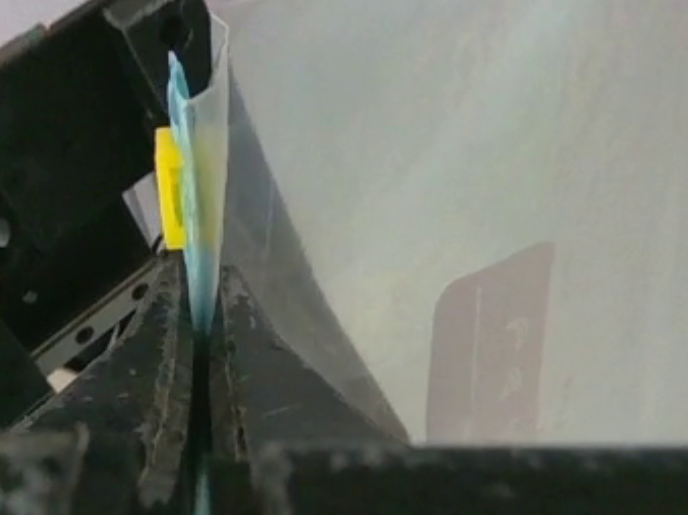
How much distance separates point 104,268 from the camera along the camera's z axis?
23.7cm

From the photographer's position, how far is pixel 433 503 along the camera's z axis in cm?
3.5

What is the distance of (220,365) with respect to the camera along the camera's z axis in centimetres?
10.0

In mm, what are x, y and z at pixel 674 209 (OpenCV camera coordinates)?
(152, -24, 435)

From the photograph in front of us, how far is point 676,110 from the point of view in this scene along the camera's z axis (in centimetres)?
45.7

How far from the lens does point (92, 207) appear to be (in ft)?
0.684

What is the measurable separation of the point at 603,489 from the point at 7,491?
23 millimetres

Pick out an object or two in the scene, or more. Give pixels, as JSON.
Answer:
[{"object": "clear zip-top bag", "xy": [579, 175]}]

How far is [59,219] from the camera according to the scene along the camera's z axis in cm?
20.3

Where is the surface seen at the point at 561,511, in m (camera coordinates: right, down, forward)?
(0.008, 0.010, 0.036)

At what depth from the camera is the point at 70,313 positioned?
0.234 m

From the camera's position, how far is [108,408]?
3.27 inches
